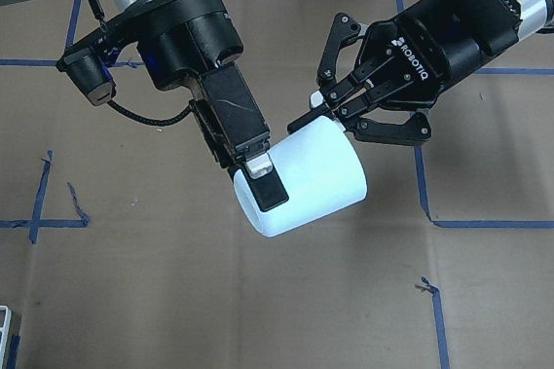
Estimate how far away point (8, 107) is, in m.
0.921
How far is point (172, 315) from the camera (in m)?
0.793
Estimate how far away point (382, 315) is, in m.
0.803
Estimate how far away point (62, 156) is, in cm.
89.5
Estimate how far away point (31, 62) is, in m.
0.955
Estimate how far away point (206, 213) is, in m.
0.858
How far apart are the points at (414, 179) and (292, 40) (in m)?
0.273
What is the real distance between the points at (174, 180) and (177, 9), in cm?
41.7
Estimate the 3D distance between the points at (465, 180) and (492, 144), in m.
0.072
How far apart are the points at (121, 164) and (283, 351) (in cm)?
32.1
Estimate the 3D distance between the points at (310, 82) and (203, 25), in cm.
47.3
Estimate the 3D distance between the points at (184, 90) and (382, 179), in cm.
30.1
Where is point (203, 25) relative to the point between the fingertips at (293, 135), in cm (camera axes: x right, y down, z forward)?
-6.6, -8.2, -4.9
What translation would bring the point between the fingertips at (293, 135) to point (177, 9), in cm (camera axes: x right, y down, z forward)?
-8.4, -9.3, -5.3
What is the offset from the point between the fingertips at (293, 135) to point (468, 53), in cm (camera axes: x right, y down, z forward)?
13.9, -6.6, -0.9
